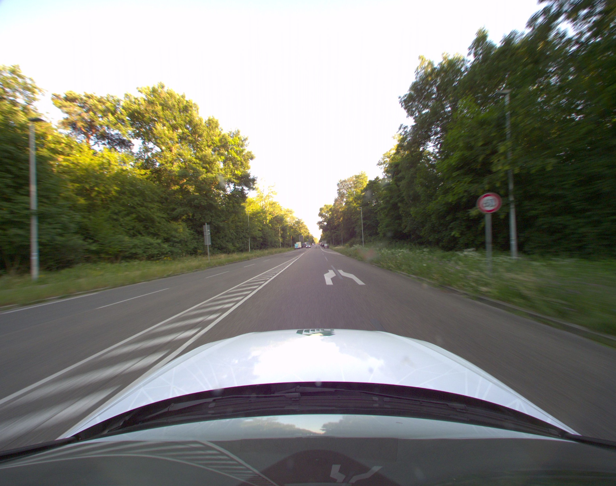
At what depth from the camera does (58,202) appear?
14963 mm

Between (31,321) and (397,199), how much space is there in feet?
94.5

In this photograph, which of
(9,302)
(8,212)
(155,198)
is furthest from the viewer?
(155,198)

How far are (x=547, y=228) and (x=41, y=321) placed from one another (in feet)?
61.1

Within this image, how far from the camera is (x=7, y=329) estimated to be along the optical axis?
5378 mm

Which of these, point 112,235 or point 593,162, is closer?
point 593,162

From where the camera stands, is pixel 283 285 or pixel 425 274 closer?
pixel 283 285

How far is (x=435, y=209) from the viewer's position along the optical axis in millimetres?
17185

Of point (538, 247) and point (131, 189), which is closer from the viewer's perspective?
point (538, 247)

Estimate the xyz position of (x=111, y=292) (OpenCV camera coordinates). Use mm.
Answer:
(-8724, 2206, 10032)

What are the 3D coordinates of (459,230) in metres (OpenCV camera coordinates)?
(9.76, -0.76, 15.24)

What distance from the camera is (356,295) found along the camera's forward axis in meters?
7.06

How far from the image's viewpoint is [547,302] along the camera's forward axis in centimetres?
485

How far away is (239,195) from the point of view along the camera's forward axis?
30.8 m

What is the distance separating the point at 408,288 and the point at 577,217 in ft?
27.5

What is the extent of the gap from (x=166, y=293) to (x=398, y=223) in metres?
26.1

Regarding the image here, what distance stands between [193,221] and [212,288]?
24.4m

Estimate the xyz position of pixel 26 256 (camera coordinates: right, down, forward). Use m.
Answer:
(-19.09, 0.95, 15.37)

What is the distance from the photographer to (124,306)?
680cm

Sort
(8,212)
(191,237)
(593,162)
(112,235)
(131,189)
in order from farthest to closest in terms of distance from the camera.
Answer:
(191,237), (131,189), (112,235), (8,212), (593,162)

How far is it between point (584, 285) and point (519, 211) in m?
9.44

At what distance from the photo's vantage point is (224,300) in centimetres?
665

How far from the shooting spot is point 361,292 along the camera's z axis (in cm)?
755
